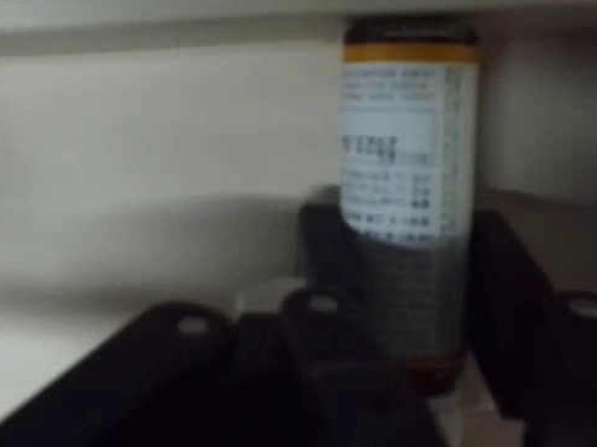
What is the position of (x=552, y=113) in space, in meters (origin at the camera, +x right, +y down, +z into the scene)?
(0.051, -0.023, 0.185)

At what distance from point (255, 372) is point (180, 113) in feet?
0.23

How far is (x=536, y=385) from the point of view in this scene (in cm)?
13.4

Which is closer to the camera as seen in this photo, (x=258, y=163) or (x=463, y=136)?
(x=463, y=136)

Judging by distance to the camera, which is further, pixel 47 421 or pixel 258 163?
pixel 258 163

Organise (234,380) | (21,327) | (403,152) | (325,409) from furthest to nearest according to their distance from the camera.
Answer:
(21,327)
(403,152)
(234,380)
(325,409)

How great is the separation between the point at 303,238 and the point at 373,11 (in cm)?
4.0

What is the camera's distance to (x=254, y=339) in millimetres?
128

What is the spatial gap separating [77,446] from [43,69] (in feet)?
0.31

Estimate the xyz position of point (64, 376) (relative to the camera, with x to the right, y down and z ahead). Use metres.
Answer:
(-0.028, 0.018, 0.109)

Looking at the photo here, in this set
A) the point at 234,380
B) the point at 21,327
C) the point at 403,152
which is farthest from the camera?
the point at 21,327

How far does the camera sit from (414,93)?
0.497 feet

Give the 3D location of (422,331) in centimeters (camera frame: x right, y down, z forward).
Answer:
(2.1, 1.8, 15.6)

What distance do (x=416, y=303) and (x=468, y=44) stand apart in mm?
45

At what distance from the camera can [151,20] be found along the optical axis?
0.14m

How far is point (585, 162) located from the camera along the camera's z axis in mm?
188

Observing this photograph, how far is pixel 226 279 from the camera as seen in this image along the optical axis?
0.588 ft

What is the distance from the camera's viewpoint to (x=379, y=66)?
0.500ft

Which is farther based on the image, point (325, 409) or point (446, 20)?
point (446, 20)

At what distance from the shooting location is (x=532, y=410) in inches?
5.33

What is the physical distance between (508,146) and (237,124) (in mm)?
55

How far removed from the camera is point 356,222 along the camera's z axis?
158 millimetres

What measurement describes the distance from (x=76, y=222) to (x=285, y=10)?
0.200 feet
